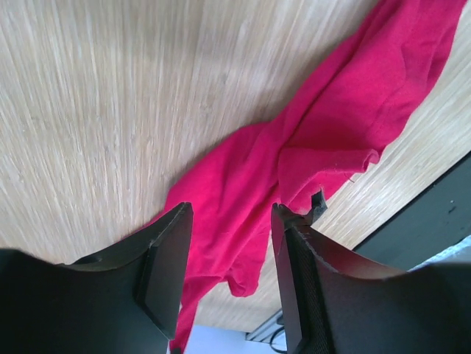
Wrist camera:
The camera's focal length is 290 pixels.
**Question:** You're trying to reach the cloth at (354, 106). Move left or right?
A: right
B: left
**Answer:** A

**Question:** Tell me whether the jaws would still fall short of the cloth at (354, 106) once pushed 6.2 cm along their axis.
A: Yes
B: No
**Answer:** A

